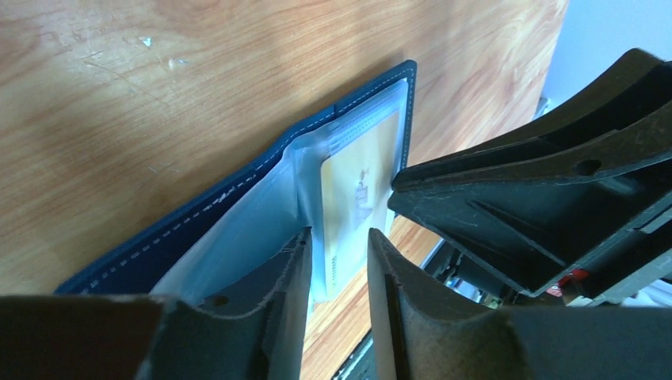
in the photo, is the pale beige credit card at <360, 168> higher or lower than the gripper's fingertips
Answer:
higher
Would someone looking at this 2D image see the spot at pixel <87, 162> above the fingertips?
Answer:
yes
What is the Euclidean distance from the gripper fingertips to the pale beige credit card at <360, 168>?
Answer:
1.2 in
